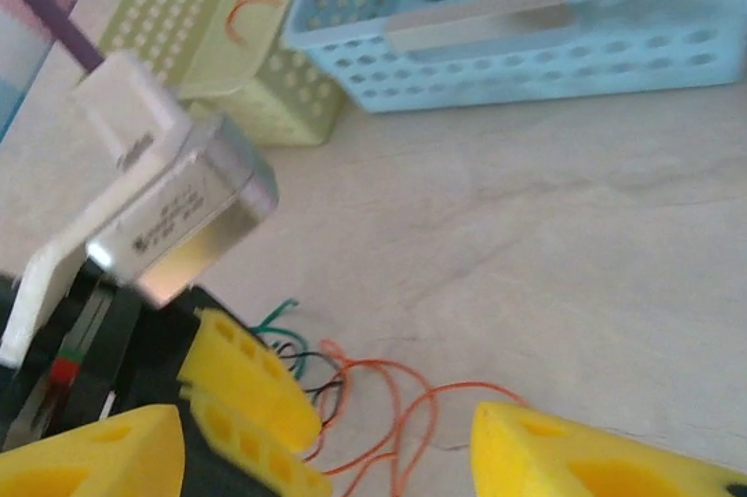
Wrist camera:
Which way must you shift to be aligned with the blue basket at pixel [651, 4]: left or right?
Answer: right
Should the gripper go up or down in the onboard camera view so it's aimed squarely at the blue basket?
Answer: up
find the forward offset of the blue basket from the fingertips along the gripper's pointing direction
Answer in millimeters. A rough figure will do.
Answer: 150 mm
